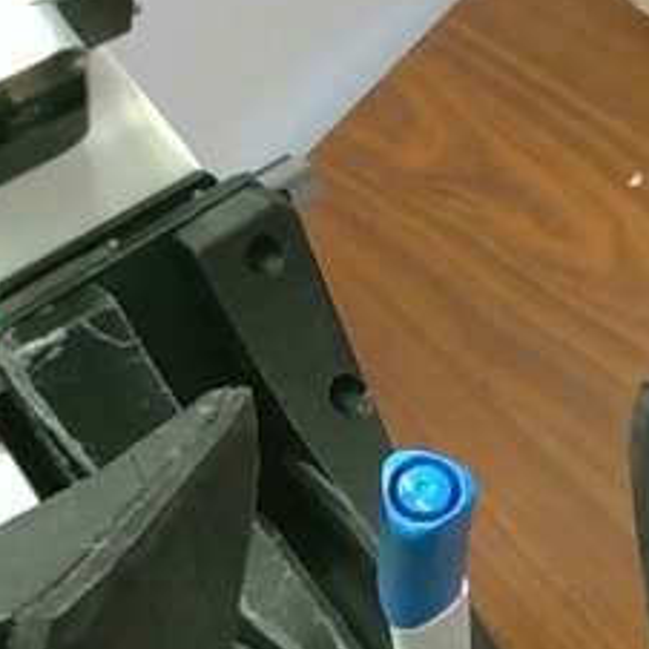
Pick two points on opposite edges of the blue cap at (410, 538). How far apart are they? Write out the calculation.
Physical span: about 1.2 cm
Endpoints: (379, 537), (468, 542)
Span in pixels = sqrt((468 - 379)^2 + (542 - 537)^2) = 89 px
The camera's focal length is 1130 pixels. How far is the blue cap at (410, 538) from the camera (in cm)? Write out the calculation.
Distance from the camera = focal length * physical span / span in pixels = 1130 * 1.2 / 89 = 15.2 cm
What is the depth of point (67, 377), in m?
0.200
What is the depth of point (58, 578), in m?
0.084
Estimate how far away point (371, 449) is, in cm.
22.0
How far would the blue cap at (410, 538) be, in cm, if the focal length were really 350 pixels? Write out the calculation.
Distance from the camera = focal length * physical span / span in pixels = 350 * 1.2 / 89 = 4.7 cm
